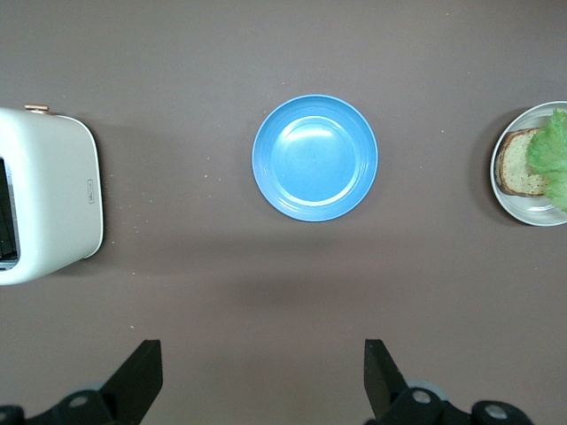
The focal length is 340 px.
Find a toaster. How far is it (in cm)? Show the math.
Position in the image: (50, 176)
Edge pixels: (51, 113), (51, 271)
Size in the image = 271 - 113 = 158 px
True size ≈ 22.3 cm
Depth = focal length × true size / size in the image = 340 × 22.3 / 158 = 48.0 cm
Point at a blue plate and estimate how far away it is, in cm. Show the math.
Position in the image: (315, 150)
Edge pixels: (252, 158), (377, 158)
Size in the image = 377 - 252 = 125 px
True size ≈ 19.9 cm
Depth = focal length × true size / size in the image = 340 × 19.9 / 125 = 54.1 cm
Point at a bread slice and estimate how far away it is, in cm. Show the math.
Position in the image: (515, 176)
Edge pixels: (513, 132), (524, 195)
Size in the image = √((524 - 513)² + (195 - 132)²) = 64 px
True size ≈ 10.5 cm
Depth = focal length × true size / size in the image = 340 × 10.5 / 64 = 55.8 cm
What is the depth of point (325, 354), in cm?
62.5
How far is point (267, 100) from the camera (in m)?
0.553
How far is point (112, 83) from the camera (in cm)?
54.7
